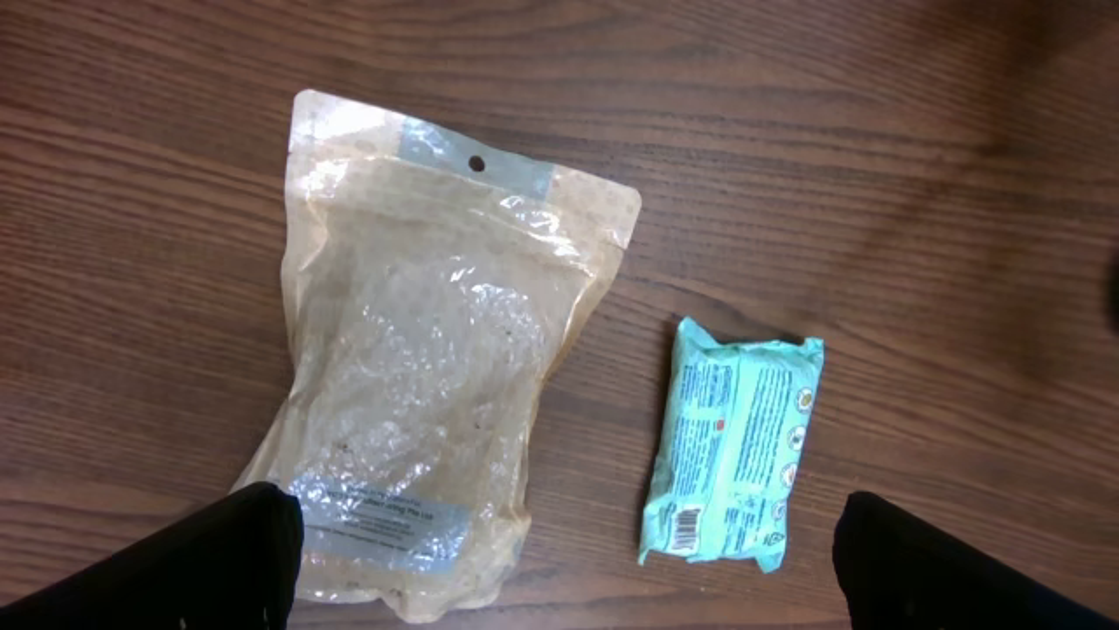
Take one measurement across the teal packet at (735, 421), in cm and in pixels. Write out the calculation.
Actual size ~ 11.5 cm
Opposite edges: (711, 559), (750, 344)
Size in the image = sqrt((750 - 711)**2 + (559 - 344)**2) = 219 px
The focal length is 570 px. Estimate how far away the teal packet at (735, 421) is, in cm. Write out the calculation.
Depth = focal length * actual size / size in the image = 570 * 11.5 / 219 = 29.9 cm
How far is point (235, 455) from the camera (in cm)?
27.3
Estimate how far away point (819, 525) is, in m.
0.317
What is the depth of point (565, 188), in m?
0.259
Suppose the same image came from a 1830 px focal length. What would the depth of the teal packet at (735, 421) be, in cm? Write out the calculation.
Depth = focal length * actual size / size in the image = 1830 * 11.5 / 219 = 96.1 cm
